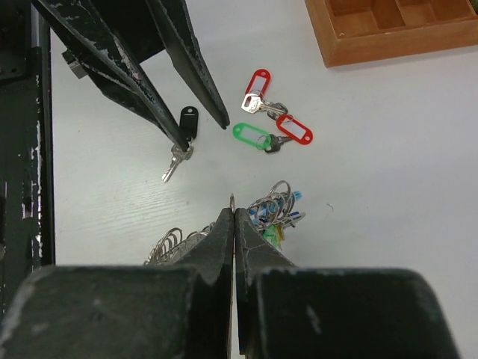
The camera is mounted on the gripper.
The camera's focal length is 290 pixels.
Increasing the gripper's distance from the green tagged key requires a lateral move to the left.
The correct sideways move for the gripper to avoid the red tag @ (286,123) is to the left.
